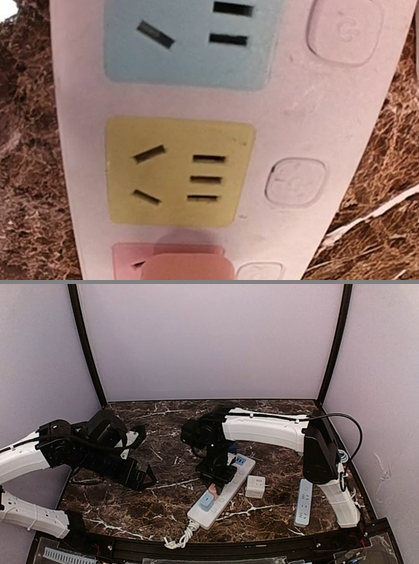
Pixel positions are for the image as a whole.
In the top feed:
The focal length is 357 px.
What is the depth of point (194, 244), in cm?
9.8
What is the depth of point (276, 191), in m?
0.088
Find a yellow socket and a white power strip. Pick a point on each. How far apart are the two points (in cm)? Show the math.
Yellow socket: at (180, 171), depth ≈ 8.3 cm
White power strip: at (341, 115), depth ≈ 7.5 cm
Difference across the image ≈ 3.9 cm
Depth difference = 8.3 − 7.5 = 0.8 cm
Distance = √(difference across the image² + depth difference²) = √(3.9² + 0.8²) = 4.0 cm
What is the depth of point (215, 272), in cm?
9.0
